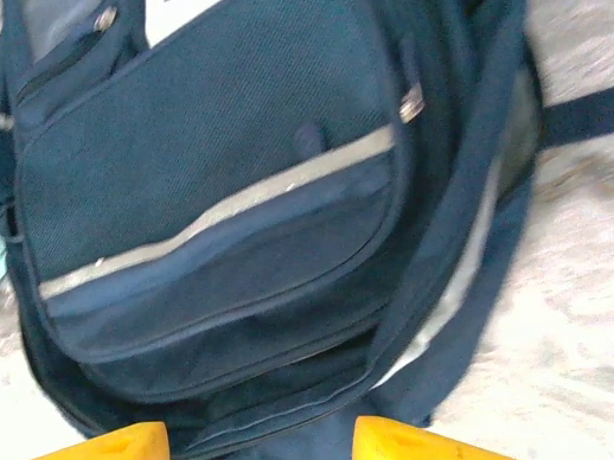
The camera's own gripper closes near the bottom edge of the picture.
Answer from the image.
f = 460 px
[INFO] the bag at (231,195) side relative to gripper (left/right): Left
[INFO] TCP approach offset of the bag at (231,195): 16 cm
